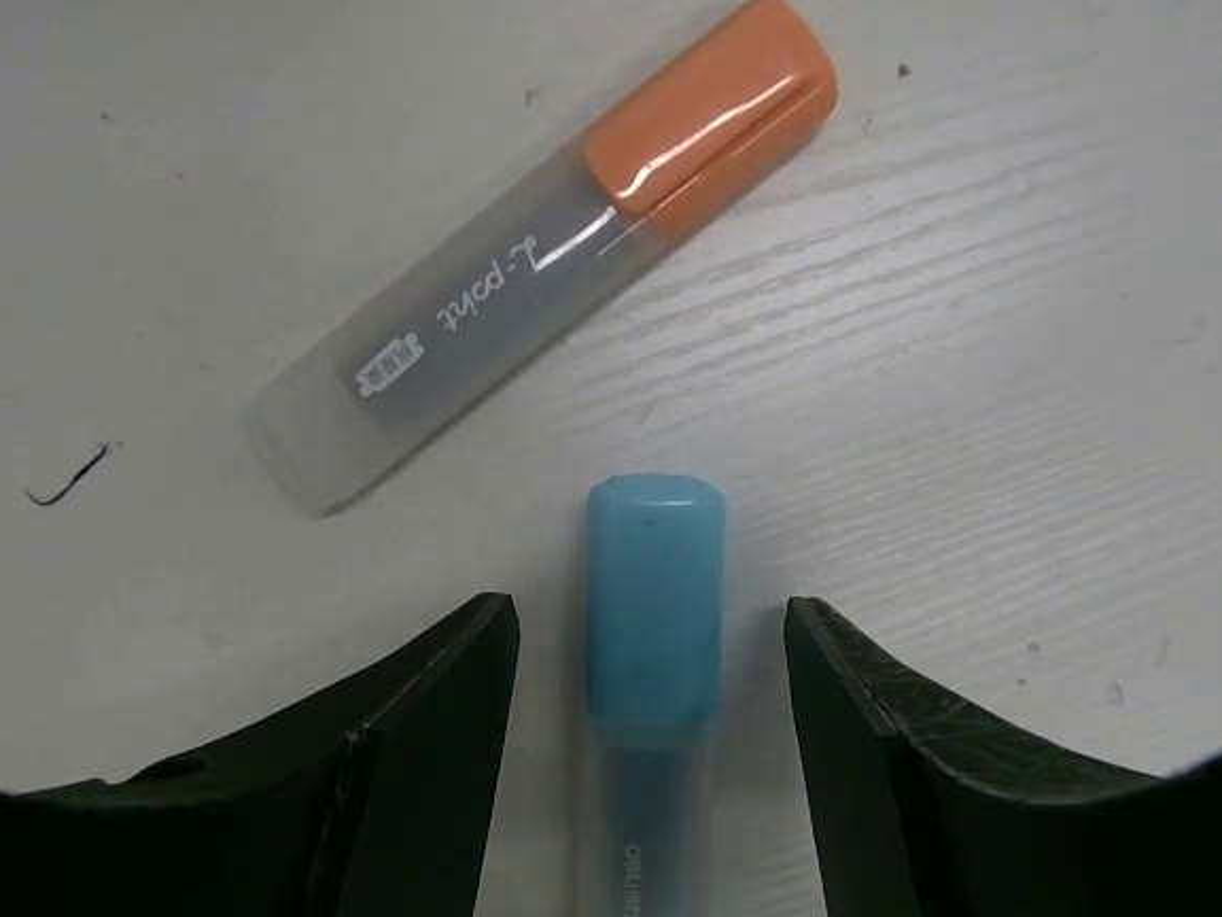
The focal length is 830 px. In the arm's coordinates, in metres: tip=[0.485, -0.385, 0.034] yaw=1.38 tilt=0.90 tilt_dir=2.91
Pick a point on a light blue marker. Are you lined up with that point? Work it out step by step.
Light blue marker: pixel (656, 576)
Where the gripper would land if lowered straight down: (648, 611)
Error right in the picture ≈ 0.002 m
Error up in the picture ≈ 0.007 m
Picture right, in the arm's axes = (cos(yaw), sin(yaw)) = (cos(1.38), sin(1.38)) = (0.190, 0.982)
Picture up, in the arm's axes = (-sin(yaw), cos(yaw)) = (-0.982, 0.190)
Move = error right × picture right + error up × picture up = 0.002 × (0.190, 0.982) + 0.007 × (-0.982, 0.190) = (-0.006, 0.003) m
New position = tip + move = (0.485, -0.385) + (-0.006, 0.003) = (0.479, -0.382) m
Distance to move = √((-0.006)² + 0.003²) = 0.007 m
Lined up (within 0.02 m)? 0.007 < 0.02, so yes
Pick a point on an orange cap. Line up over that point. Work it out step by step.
Orange cap: pixel (711, 117)
Where the gripper would land if lowered straight down: (648, 611)
Error right in the picture ≈ 0.011 m
Error up in the picture ≈ 0.082 m
Picture right, in the arm's axes = (cos(yaw), sin(yaw)) = (cos(1.38), sin(1.38)) = (0.190, 0.982)
Picture up, in the arm's axes = (-sin(yaw), cos(yaw)) = (-0.982, 0.190)
Move = error right × picture right + error up × picture up = 0.011 × (0.190, 0.982) + 0.082 × (-0.982, 0.190) = (-0.078, 0.026) m
New position = tip + move = (0.485, -0.385) + (-0.078, 0.026) = (0.407, -0.359) m
Distance to move = √((-0.078)² + 0.026²) = 0.082 m
Lined up before the move (within 0.02 m)? 0.082 ≥ 0.02, so no
